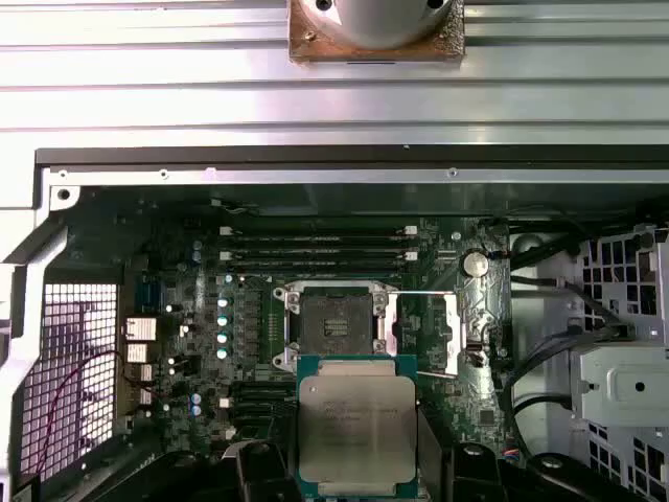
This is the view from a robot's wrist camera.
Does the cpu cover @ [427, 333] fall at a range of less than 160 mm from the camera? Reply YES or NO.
NO
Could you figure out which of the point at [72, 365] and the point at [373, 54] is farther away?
the point at [373, 54]
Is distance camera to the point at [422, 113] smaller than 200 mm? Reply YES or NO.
NO
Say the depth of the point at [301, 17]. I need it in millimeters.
~371 mm
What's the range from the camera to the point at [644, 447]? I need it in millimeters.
~273 mm
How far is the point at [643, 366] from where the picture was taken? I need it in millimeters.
~253 mm
